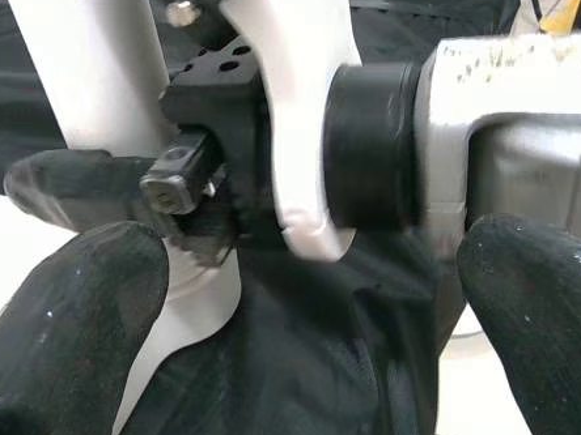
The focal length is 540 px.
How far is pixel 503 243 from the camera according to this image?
0.088 m

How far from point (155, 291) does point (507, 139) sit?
0.250 feet

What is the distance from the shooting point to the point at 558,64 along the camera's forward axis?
0.111 m

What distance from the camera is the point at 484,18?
394mm

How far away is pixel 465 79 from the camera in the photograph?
11.5 centimetres

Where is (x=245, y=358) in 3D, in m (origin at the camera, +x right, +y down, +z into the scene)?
(-0.016, 0.049, 0.184)

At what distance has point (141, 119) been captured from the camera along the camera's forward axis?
158 millimetres

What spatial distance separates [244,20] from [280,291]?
0.391ft

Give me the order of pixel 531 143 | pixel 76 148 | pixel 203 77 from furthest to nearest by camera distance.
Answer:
pixel 76 148, pixel 203 77, pixel 531 143

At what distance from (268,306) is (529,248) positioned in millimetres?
131

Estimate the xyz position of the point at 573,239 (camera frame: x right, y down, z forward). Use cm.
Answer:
(3.8, 0.3, 7.3)

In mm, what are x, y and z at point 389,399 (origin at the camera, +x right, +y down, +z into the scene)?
(33, 61, 181)

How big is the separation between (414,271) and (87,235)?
15.2cm

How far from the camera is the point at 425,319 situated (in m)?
0.199

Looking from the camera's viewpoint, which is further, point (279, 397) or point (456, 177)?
point (279, 397)

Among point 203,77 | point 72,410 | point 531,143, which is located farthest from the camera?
point 203,77

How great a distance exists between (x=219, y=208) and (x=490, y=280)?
0.077 meters

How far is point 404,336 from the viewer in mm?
194

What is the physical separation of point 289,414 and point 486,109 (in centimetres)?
11.3

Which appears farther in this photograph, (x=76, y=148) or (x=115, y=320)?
(x=76, y=148)

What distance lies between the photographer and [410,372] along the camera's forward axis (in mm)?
186

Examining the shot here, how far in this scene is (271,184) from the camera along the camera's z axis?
13.8 centimetres

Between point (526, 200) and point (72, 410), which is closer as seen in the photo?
point (72, 410)
